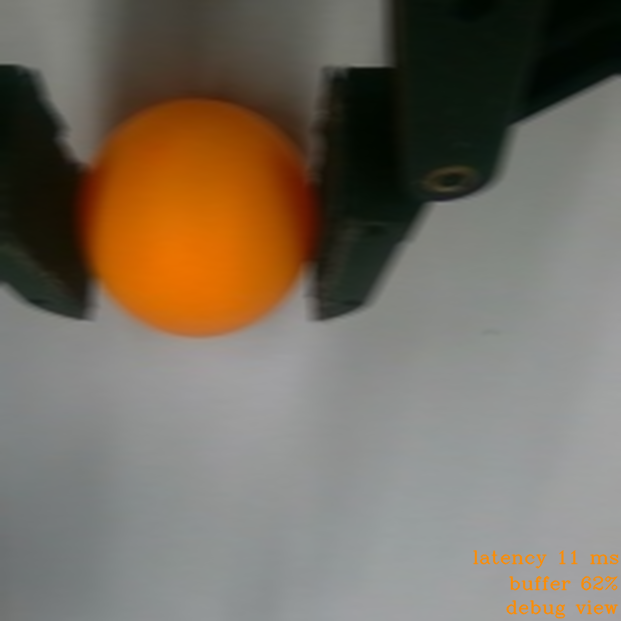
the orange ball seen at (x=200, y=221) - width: 3.3 cm
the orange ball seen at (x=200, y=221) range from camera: 6.9 cm
